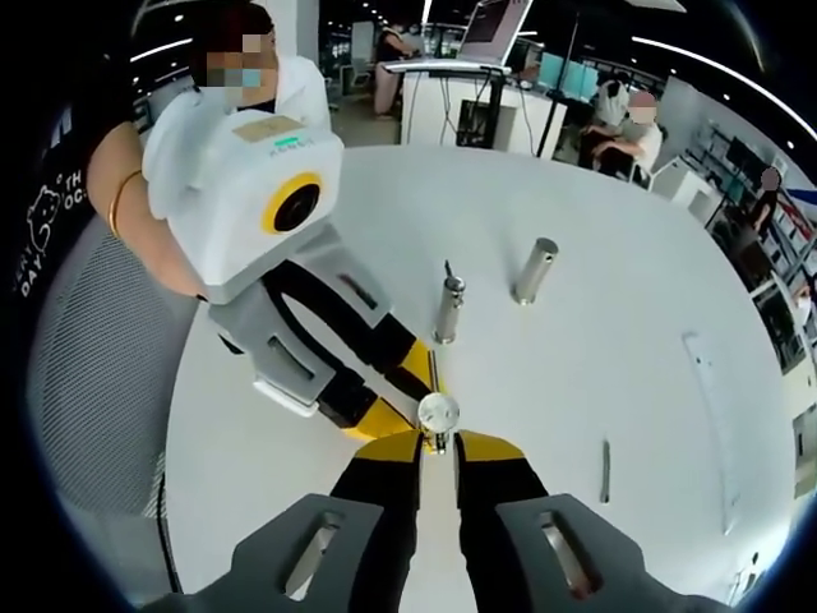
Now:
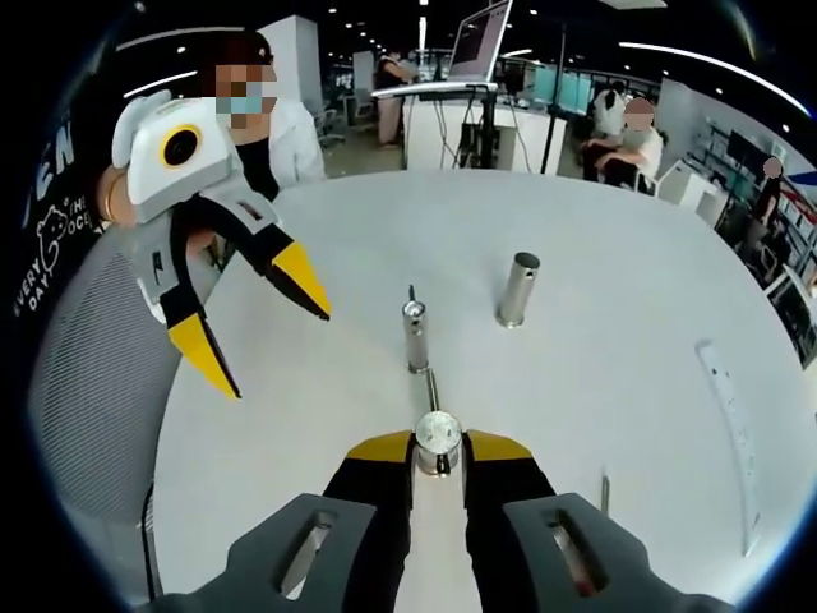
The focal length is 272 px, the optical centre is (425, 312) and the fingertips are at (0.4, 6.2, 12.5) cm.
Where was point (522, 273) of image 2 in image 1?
[542, 257]
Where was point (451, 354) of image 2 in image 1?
[470, 326]
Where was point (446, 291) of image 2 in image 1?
[465, 267]
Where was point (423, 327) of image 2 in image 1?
[461, 301]
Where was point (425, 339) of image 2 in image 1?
[459, 311]
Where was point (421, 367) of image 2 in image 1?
[447, 337]
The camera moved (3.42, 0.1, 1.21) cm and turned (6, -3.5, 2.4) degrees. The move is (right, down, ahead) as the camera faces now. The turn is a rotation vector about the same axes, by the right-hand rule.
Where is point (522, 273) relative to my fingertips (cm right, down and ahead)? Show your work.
In image 1: (542, 257)
Lens distortion: too large to triangulate
Depth ≈ 18.1 cm
Right of the camera ≈ 6.8 cm
Down from the camera ≈ -2.7 cm
From the fingertips = (right, down, depth) − fingertips = (6.8, -2.7, 18.1) − (0.4, 6.2, 12.5) = (6.4, -8.9, 5.6) cm
Would closing now pinch that exact spot? no
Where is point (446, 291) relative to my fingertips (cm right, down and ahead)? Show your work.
In image 1: (465, 267)
Lens distortion: small
Without the rotation = (465, 267) rotated by (-6, 3.5, -2.4) degrees = (480, 294)
Disparity in x = 480 − 446 = 34 px
Pixels from centre = 480 − 425 = 55 px
Depth = (focal length × move right − pixels from centre × move ahead) / disparity = (272 × 3.42 − 55 × 1.21) / 34 = (930.24 − 66.55) / 34 = 863.69 / 34 = 25.4 cm
Right of the camera = (x − centre x) × depth / focal length = (446 − 425) × 25.4 / 272 = 2.0 cm
Down from the camera = (y − centre y) × depth / focal length = (291 − 312) × 25.4 / 272 = -2.0 cm
From the fingertips = (right, down, depth) − fingertips = (2.0, -2.0, 25.4) − (0.4, 6.2, 12.5) = (1.6, -8.2, 12.9) cm
Would closing now pinch that exact spot? no
